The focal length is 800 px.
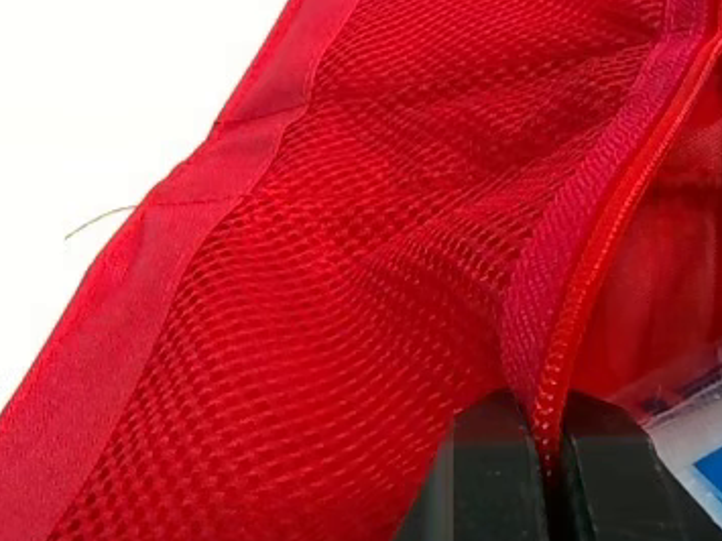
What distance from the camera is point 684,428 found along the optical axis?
3.72 inches

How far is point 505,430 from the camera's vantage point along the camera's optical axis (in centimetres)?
7.4

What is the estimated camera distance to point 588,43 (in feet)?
0.480

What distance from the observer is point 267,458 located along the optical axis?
0.348ft

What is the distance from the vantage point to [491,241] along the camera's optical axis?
0.385ft

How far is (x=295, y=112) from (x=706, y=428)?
0.340 feet

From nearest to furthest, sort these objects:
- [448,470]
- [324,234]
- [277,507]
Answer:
[448,470] < [277,507] < [324,234]

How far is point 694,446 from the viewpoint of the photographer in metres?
0.092

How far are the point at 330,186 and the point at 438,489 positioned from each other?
86 mm

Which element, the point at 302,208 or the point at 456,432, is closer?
the point at 456,432

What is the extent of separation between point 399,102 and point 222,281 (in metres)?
0.050

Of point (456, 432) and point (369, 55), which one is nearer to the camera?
point (456, 432)

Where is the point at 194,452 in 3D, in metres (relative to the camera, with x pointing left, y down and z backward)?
(0.022, 0.025, -0.109)

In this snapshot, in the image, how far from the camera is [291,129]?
16.1 cm

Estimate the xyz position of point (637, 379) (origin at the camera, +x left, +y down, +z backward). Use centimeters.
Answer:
(-3.9, 1.5, -10.9)

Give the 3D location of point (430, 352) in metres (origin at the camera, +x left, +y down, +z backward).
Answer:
(-0.010, 0.011, -0.110)

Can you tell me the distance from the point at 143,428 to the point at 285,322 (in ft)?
0.085

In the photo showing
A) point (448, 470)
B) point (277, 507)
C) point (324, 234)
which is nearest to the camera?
point (448, 470)

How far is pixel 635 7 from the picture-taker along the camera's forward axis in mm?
146

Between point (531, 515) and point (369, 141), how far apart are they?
0.100 meters

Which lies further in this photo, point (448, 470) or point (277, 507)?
point (277, 507)

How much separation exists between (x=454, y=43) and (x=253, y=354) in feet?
0.253

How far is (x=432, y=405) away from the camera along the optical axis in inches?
4.08
